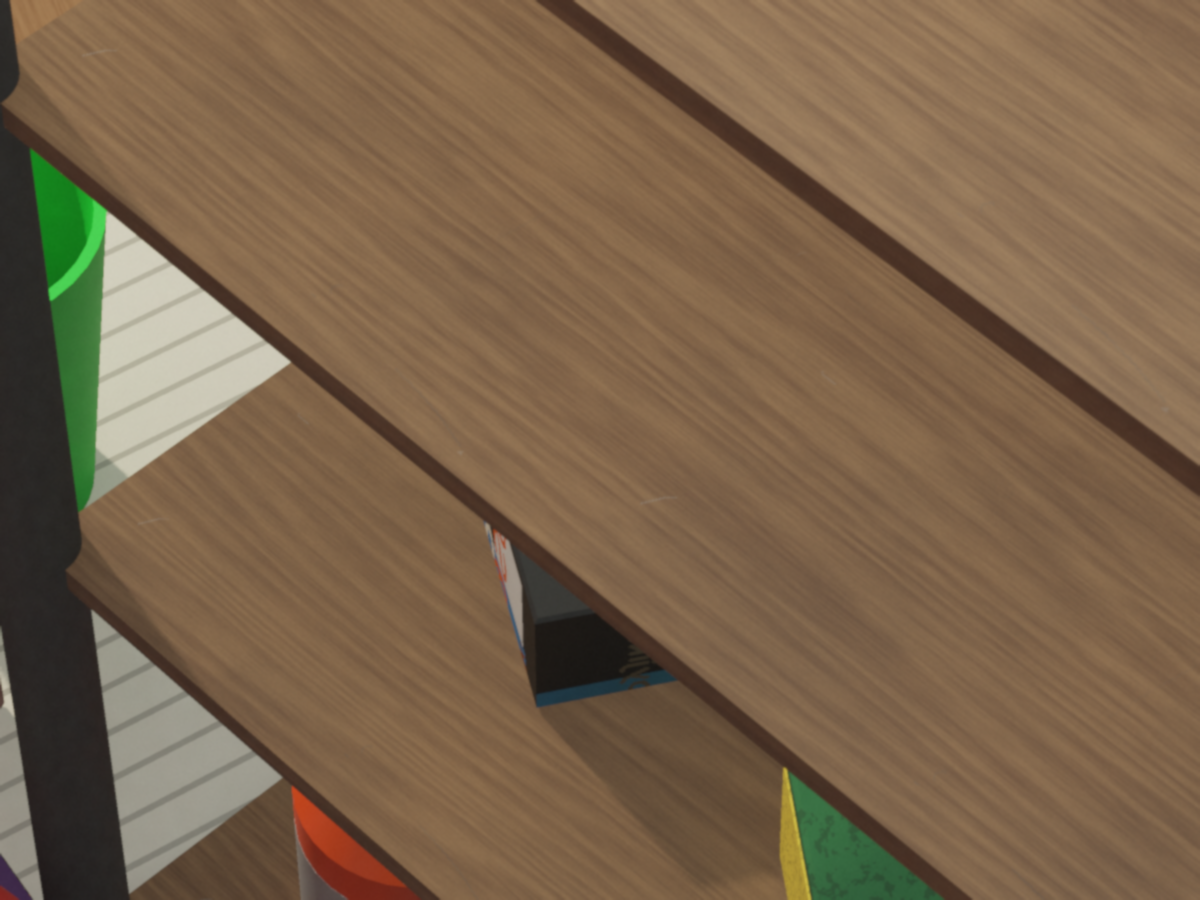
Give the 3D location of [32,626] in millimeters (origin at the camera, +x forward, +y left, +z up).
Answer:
(1054, 119, -37)

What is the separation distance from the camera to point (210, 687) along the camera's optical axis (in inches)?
40.33

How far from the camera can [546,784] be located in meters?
1.009

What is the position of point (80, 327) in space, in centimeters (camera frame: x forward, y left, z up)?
(117.9, 12.2, 2.9)

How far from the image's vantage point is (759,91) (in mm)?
743

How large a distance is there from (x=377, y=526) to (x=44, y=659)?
0.077m

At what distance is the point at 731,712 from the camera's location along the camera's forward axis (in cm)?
84.9

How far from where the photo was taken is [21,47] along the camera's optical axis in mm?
944

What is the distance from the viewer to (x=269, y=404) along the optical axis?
3.517ft

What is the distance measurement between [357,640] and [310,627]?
0.010 meters

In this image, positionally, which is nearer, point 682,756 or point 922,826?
point 922,826

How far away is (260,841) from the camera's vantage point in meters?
1.171

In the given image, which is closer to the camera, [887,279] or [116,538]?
[887,279]

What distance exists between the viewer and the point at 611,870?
39.19 inches

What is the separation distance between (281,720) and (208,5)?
15.5cm

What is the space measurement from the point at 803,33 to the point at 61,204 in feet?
1.569

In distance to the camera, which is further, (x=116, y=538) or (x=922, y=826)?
(x=116, y=538)

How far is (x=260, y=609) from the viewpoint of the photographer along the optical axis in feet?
3.402

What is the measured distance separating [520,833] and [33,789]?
150 mm

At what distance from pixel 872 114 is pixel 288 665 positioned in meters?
0.320

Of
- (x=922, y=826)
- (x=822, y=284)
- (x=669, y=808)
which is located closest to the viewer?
(x=922, y=826)

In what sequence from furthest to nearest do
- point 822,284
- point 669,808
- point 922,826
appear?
point 669,808 → point 822,284 → point 922,826

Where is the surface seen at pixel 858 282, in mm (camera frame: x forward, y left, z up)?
(906, -47, 30)
